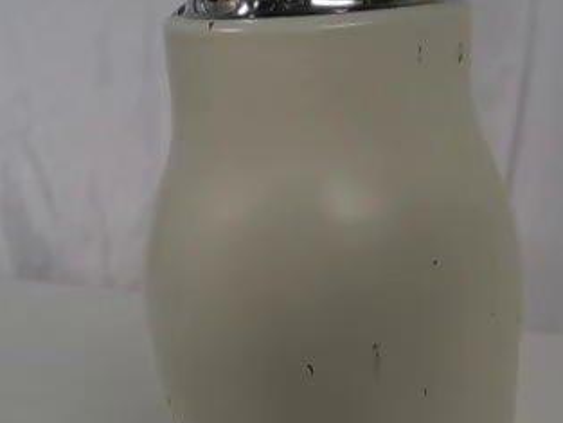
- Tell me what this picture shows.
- It shows a close view of a worn, cream-coloured container with a shiny metallic top, set against a pale background.
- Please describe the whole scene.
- A cream or beige container with a curved body fills most of the view, and a shiny metallic part shows at its top. Its surface has several small dark chips or marks. Behind it is a pale, plain background that looks like draped fabric above a light surface.
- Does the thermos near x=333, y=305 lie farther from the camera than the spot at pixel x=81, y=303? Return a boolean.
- false
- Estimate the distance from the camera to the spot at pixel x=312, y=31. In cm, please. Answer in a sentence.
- In camera coordinates, the spot at pixel x=312, y=31 has a depth of 10.1 centimeters.
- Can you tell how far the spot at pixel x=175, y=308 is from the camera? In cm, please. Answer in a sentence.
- The spot at pixel x=175, y=308 appears at a camera distance of 11.7 centimeters.
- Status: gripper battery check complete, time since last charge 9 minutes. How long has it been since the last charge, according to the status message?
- It has been 9 minutes since the last charge.
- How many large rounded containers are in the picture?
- Just one.
